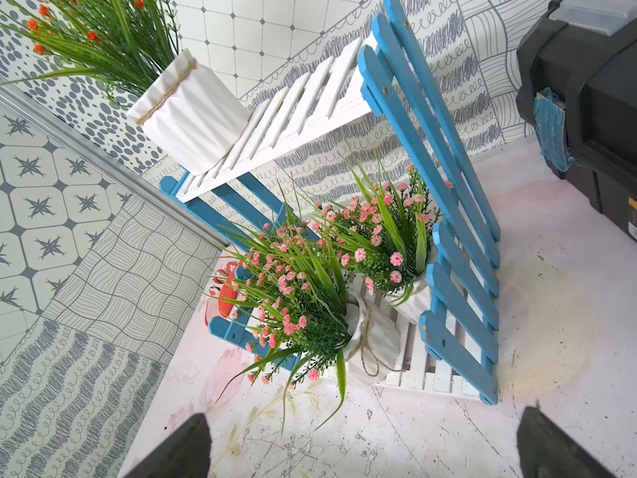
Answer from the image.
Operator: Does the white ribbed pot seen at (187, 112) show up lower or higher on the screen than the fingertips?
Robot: higher
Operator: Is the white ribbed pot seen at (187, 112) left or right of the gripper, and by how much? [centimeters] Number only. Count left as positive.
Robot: 16
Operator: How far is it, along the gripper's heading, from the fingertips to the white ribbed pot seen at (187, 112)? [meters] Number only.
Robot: 0.25
